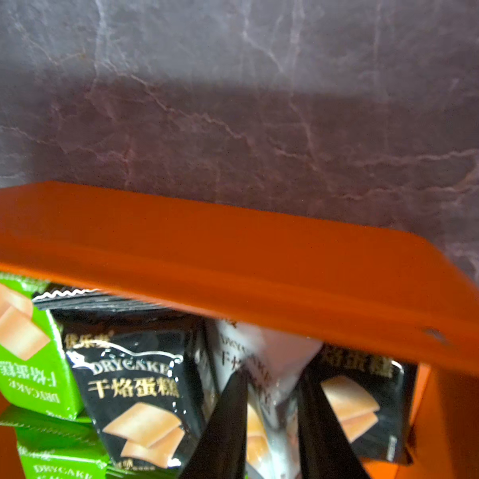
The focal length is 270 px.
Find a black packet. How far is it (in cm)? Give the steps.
Position in the image: (136, 356)
Edge pixels: (80, 389), (214, 389)
Size in the image = 214 - 80 = 134 px
Actual size ≈ 4.7 cm
Distance from the camera = focal length · actual size / size in the image = 270 · 4.7 / 134 = 9.5 cm
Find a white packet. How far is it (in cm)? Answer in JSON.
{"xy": [238, 351], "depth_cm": 8.8}
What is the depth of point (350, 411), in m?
0.100
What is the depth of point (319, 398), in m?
0.078
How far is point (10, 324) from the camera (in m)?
0.100
